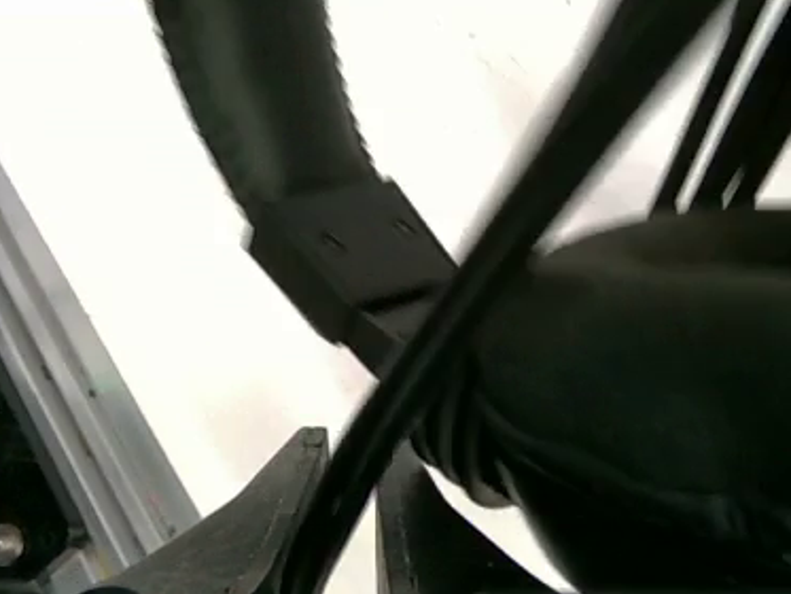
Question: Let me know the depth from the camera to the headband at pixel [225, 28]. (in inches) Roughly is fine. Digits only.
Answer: 5

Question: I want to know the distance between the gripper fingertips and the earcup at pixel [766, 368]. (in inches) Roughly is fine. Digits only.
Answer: 3

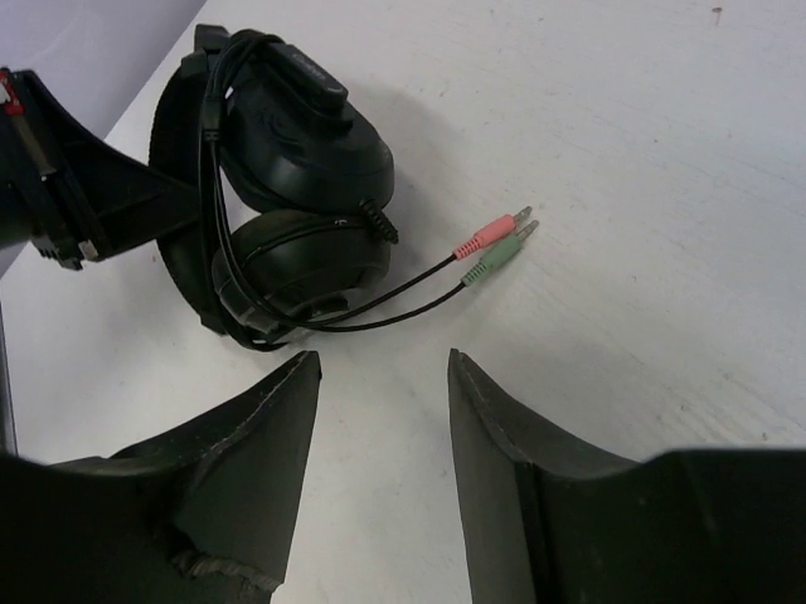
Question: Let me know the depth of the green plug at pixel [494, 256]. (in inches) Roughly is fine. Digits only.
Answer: 9

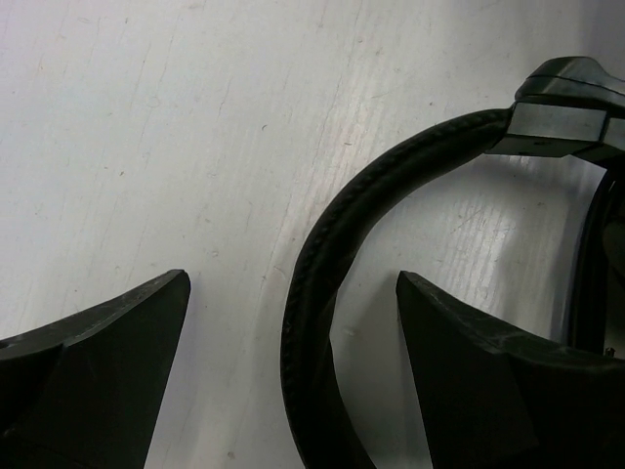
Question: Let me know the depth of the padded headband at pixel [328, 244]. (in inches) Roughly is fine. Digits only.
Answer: 5

